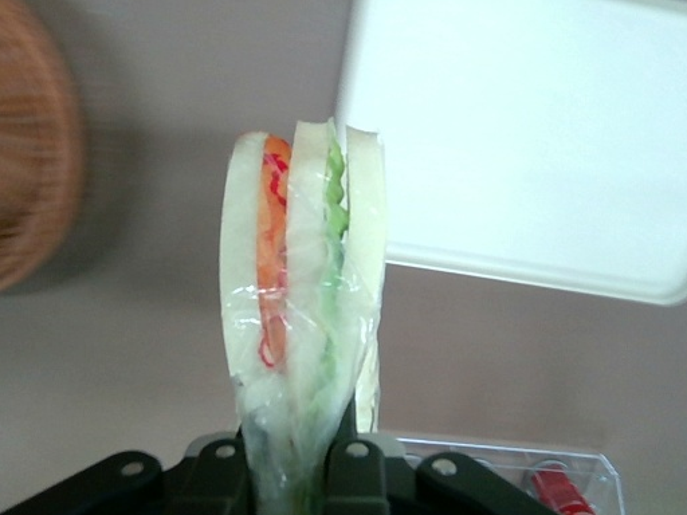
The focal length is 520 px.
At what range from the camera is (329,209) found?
13.8 cm

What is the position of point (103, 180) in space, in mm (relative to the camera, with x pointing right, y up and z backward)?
(-213, 69, -459)

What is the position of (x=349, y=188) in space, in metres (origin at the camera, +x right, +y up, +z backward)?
(0.002, 0.019, -0.142)

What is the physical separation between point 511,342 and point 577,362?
3.05 inches

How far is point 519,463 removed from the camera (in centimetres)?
58.3

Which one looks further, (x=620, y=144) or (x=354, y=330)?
(x=620, y=144)

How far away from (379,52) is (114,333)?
36.4 centimetres

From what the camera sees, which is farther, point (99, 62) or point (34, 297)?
point (34, 297)

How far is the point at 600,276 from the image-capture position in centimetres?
51.1

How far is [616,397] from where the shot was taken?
564 millimetres

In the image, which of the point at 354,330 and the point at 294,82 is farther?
the point at 294,82

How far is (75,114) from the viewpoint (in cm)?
41.7

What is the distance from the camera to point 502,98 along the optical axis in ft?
1.47

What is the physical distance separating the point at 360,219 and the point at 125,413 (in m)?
0.50

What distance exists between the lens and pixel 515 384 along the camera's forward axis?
553 millimetres

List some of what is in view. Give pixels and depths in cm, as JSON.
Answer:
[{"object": "sandwich", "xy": [302, 302], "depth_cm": 12.8}]

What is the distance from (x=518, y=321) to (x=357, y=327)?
436 mm

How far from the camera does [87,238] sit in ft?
1.57
